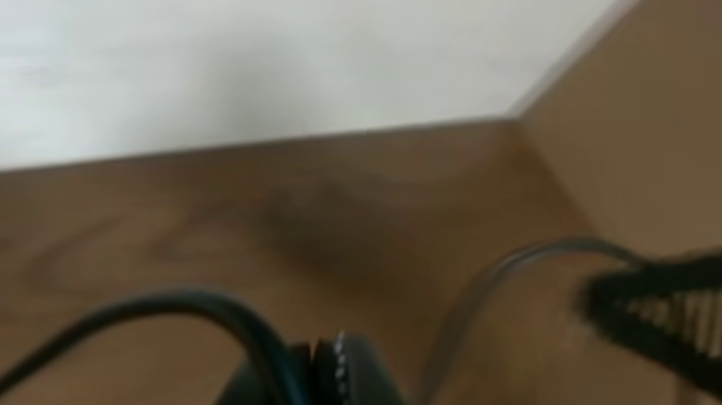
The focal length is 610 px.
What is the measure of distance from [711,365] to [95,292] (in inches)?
16.56

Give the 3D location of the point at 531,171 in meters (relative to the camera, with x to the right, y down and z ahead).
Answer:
(0.267, -0.051, 0.984)

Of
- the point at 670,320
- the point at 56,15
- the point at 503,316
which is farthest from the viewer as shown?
the point at 503,316

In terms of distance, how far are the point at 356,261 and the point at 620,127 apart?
0.506 meters

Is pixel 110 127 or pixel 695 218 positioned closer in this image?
pixel 110 127

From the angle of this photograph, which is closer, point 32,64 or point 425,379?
point 32,64

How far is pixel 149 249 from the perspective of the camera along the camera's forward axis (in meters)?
0.529

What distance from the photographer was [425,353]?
63.9 cm

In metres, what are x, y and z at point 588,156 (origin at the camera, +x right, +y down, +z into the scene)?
(0.354, -0.074, 0.974)

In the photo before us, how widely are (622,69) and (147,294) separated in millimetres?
746

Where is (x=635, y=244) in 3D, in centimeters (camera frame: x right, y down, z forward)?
(41.0, 6.1, 95.3)

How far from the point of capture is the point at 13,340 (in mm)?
427

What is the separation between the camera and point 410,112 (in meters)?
0.829

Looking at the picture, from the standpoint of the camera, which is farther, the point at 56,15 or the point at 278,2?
the point at 278,2

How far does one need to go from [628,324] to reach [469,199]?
0.595m

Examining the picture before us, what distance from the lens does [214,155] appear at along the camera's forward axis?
0.637m

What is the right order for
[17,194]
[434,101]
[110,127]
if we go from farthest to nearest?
[434,101] → [110,127] → [17,194]

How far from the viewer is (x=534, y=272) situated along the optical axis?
0.828 m

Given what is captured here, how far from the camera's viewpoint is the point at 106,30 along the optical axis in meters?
0.424

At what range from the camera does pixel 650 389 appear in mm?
815

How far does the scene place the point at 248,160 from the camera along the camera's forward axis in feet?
2.157

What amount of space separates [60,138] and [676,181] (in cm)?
80.2

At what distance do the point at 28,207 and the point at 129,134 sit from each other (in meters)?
0.109
